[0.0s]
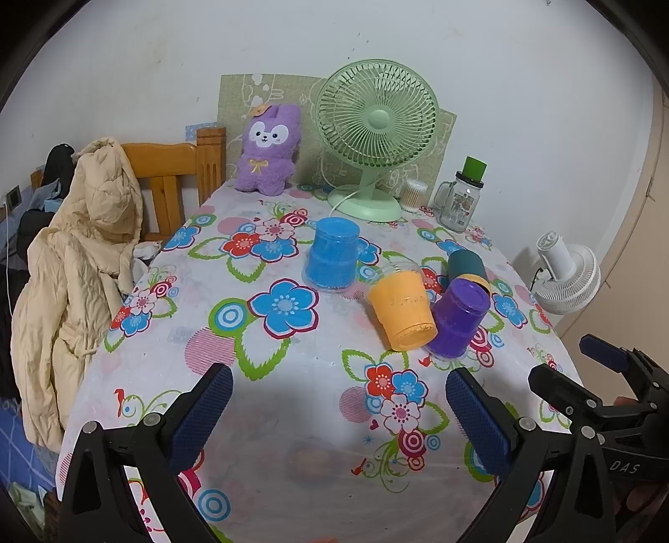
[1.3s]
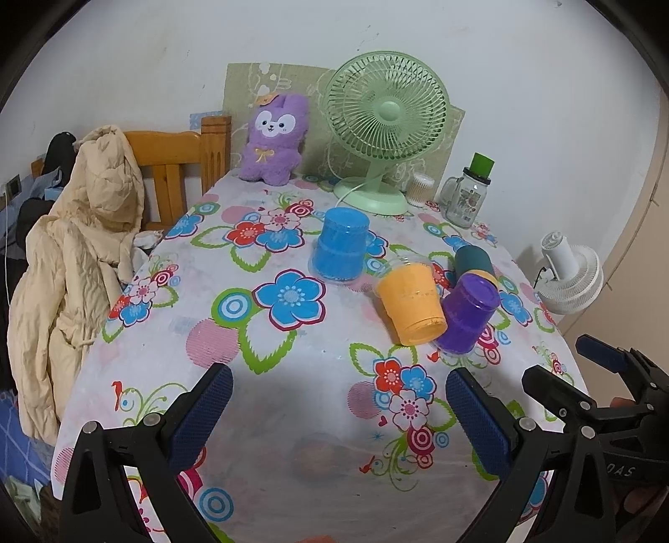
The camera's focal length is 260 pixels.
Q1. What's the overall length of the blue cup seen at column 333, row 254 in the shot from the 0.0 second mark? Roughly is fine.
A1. 10 centimeters.

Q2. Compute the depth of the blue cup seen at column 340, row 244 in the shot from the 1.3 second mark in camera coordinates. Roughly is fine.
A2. 30 centimeters.

